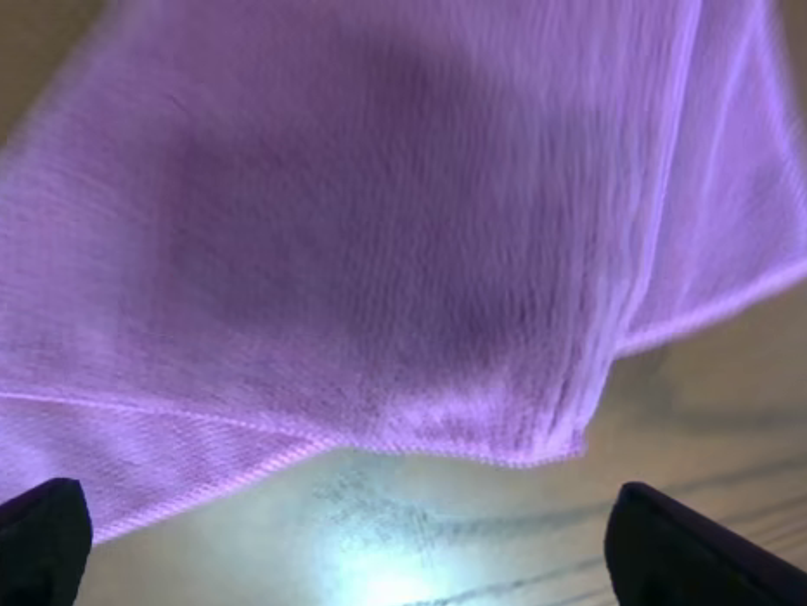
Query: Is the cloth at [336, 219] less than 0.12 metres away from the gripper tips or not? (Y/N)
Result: Y
